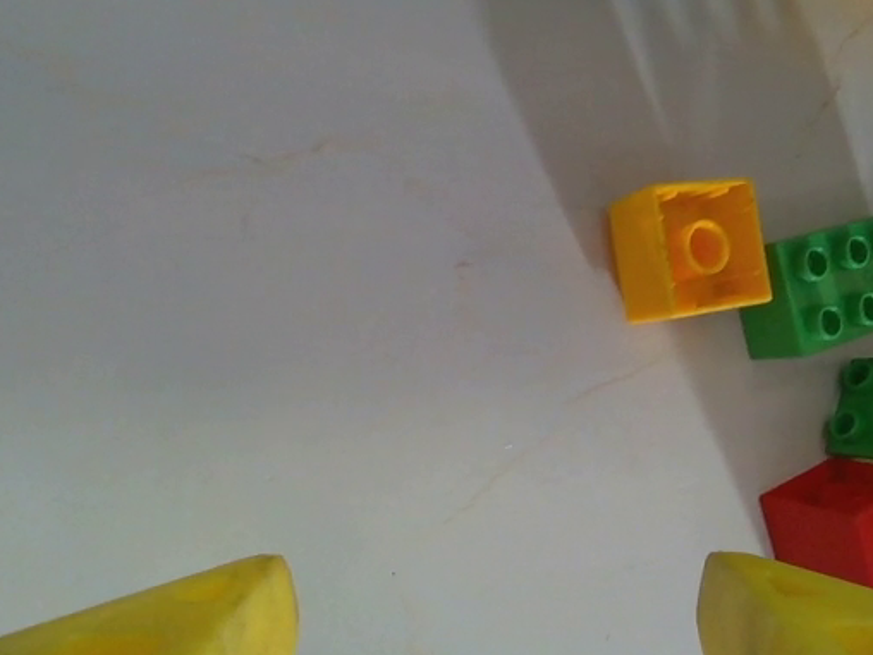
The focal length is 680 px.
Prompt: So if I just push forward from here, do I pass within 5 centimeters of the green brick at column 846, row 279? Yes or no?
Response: no

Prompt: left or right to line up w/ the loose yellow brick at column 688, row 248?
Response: right

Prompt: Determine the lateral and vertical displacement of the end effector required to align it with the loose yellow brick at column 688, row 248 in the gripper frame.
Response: right 4.7 centimeters, up 2.1 centimeters

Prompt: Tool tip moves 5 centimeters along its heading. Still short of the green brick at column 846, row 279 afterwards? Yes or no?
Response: yes

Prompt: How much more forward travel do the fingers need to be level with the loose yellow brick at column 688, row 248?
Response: ~8.7 centimeters

